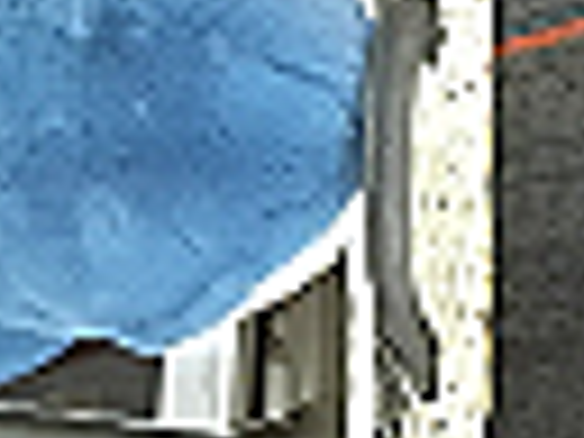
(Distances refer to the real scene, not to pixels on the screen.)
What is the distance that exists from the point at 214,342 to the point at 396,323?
13.5 cm

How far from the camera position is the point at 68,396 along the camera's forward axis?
0.395m

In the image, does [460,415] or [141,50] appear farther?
[460,415]

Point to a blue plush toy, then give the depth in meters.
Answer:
(95, 141), 0.235 meters

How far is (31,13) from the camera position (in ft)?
0.779

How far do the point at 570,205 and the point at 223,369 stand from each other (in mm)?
196

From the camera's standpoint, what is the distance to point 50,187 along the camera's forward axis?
0.815 ft

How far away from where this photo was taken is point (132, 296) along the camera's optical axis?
26.2 cm

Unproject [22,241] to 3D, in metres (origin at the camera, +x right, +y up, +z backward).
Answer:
(-0.087, -0.007, -0.267)

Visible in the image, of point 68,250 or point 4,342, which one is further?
point 4,342

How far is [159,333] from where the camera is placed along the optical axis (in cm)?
27.3

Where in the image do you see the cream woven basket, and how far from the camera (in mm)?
(442, 269), 340 mm

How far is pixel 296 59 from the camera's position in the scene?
23.2 cm

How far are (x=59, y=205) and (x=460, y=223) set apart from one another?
18.9 centimetres

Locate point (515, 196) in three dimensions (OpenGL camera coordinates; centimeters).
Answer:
(12.1, 1.2, -42.1)

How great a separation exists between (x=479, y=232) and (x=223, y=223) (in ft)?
0.631

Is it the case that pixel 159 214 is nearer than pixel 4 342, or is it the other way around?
pixel 159 214

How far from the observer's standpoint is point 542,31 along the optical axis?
16.50 inches

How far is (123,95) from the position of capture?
23.1 centimetres
